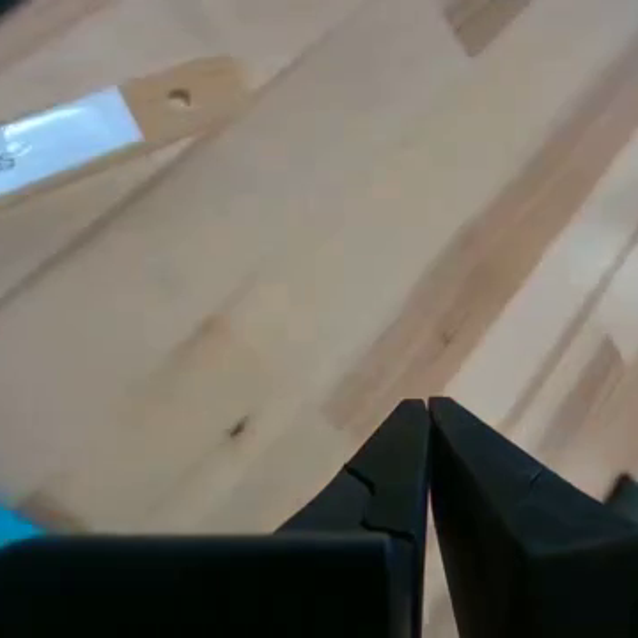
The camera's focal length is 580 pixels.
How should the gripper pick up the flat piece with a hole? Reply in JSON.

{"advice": "Close the jaws across its narrow width, and lift it gently off the surface."}

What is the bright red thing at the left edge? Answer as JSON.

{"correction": "The bright thing at the left edge is blue, not red, and too little of it shows to say what it is."}

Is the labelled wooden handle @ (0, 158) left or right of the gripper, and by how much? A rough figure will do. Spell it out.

eight centimetres left

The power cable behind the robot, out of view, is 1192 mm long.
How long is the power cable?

The power cable is 1192 mm long.

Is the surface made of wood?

Yes, the surface looks like wood.

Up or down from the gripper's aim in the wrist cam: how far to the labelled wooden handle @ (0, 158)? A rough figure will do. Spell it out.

five centimetres up

